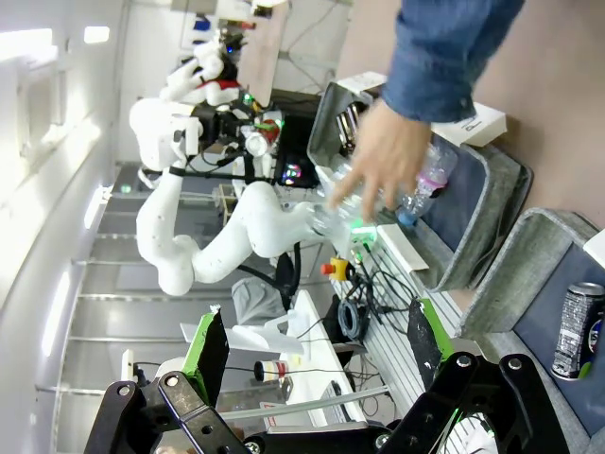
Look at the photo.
> Which object has the greater depth, the spot at pixel <452, 245> or the spot at pixel <560, 337>? Answer in a sentence.
The spot at pixel <452, 245> is the farther one.
> Estimate the distance from the camera to the spot at pixel <331, 394>. Tell me briefly.
Depth: 104.2 cm.
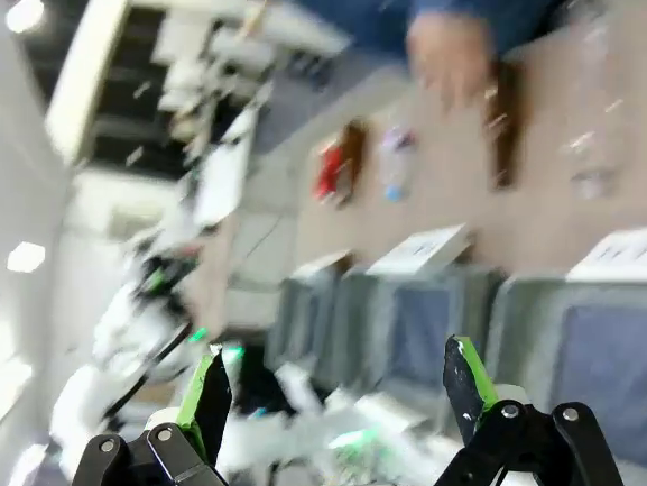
> Which object has the greater depth, the spot at pixel <375, 94> or the spot at pixel <151, 476>? Answer in a sentence.
The spot at pixel <375, 94> is the farther one.
> Estimate the distance from the camera to the spot at pixel <55, 95>. Tell me briefly.
Depth: 377.1 cm.
